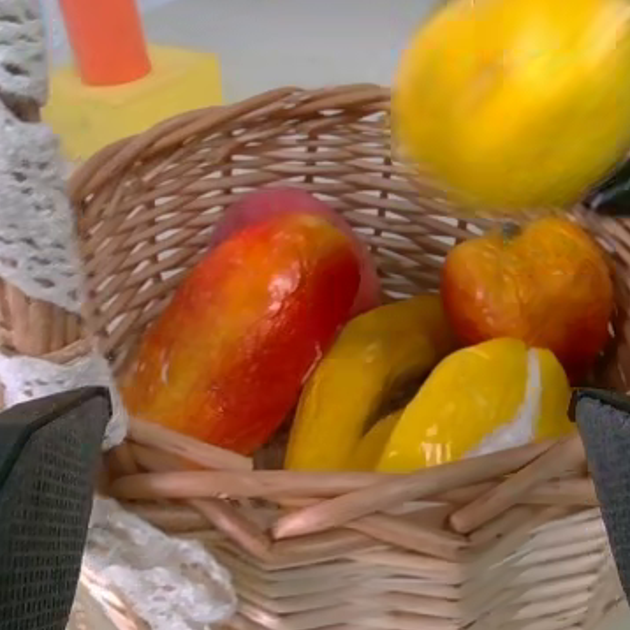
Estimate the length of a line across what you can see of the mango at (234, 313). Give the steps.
Physical size ≈ 5.0 cm
Opposite edges: (184, 279), (314, 366)
Apparent size = √((314 − 184)² + (366 − 279)²) = 156 px
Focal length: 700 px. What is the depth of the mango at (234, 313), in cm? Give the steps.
Distance = focal length × physical size ÷ apparent size = 700 × 5.0 ÷ 156 = 22.4 cm
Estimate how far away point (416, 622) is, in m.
0.140
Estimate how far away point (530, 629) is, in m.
0.159
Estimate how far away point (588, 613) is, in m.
0.171
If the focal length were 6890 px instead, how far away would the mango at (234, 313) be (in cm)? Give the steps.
Distance = focal length × physical size ÷ apparent size = 6890 × 5.0 ÷ 156 = 220.8 cm
